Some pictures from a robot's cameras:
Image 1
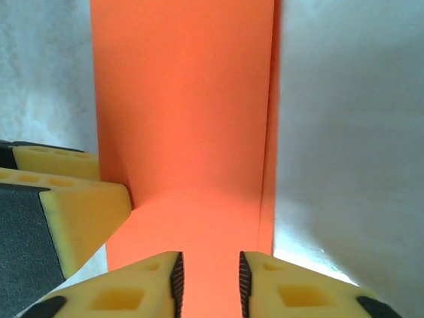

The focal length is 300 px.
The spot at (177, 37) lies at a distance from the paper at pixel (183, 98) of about 2.4 centimetres.
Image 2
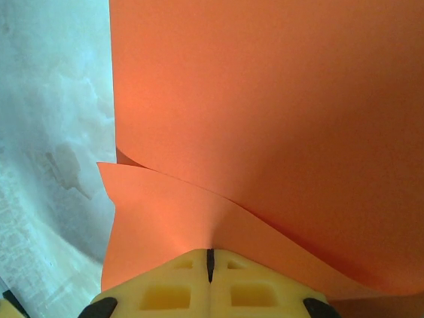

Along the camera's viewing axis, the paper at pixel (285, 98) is 6.2 centimetres out.
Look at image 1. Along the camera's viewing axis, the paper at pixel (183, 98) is 12.1 centimetres out.
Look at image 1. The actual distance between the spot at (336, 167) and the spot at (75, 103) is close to 19.0 centimetres.
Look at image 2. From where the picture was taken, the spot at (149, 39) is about 8.2 centimetres away.
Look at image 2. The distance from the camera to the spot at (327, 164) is 6.2 centimetres.
